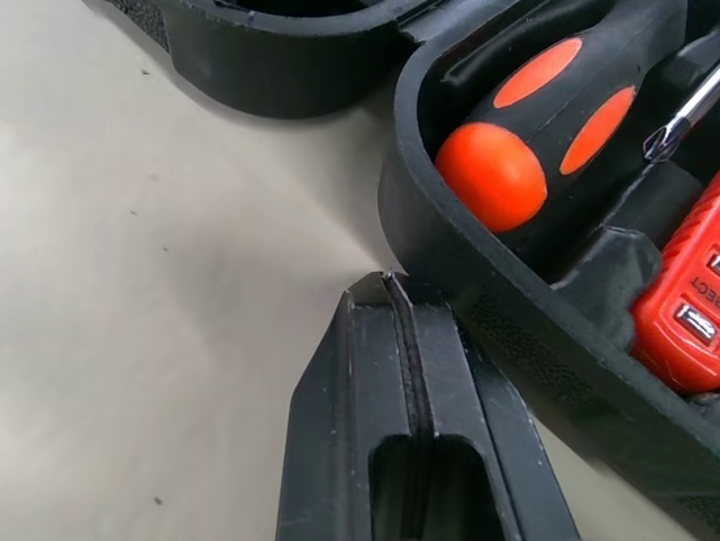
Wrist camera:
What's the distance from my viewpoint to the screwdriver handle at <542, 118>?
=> 4 inches
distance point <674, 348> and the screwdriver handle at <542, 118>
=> 2 inches
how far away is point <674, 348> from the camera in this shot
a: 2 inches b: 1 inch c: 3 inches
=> c
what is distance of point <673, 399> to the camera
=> 3 inches
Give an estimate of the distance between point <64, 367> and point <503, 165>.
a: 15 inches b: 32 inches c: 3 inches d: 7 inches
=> c
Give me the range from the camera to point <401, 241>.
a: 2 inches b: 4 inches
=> b
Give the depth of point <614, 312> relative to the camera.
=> 3 inches
